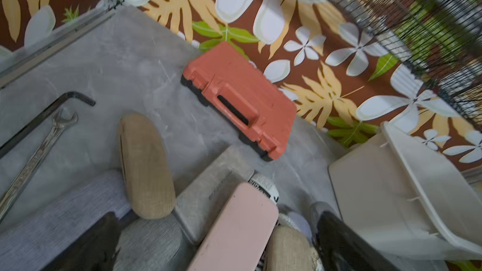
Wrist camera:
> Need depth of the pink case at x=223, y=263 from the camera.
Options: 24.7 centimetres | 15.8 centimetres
24.7 centimetres
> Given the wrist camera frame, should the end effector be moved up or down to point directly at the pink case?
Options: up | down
down
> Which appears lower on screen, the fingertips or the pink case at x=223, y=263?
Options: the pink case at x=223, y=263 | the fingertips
the pink case at x=223, y=263
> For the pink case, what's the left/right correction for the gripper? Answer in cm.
0.8 centimetres right
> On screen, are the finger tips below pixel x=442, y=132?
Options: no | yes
yes
